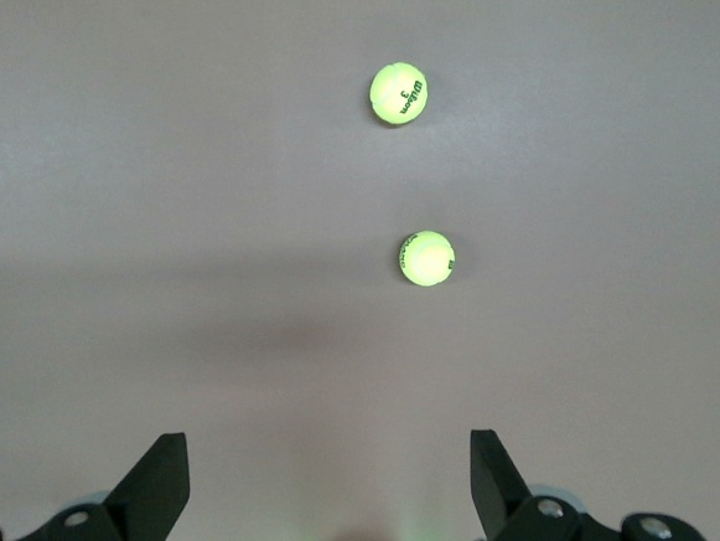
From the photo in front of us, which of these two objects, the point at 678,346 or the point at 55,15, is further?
the point at 678,346

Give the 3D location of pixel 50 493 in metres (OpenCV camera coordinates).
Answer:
(-0.459, 0.330, 0.708)

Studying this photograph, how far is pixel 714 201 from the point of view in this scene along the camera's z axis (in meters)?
0.616

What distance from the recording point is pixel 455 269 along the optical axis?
63.8cm

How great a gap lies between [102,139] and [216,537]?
23.26 inches

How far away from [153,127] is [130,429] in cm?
42.4

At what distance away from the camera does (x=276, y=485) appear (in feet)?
2.301

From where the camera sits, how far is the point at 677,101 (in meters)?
0.593

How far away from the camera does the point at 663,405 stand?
670 mm

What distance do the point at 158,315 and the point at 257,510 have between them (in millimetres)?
323

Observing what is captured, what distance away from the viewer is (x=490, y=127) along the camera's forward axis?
603 millimetres

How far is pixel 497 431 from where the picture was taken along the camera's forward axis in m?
0.681

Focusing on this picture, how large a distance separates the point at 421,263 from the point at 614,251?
0.267 meters

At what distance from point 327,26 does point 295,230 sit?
10.04 inches

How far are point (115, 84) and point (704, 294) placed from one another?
81.8cm

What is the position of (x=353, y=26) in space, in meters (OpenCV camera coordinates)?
(-0.008, -0.299, 0.583)

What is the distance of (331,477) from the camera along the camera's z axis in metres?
0.698

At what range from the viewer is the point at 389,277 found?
2.104ft

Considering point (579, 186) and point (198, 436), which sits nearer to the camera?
point (579, 186)

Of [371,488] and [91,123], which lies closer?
[91,123]

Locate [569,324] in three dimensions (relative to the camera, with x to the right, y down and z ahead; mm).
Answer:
(285, 73, 650)
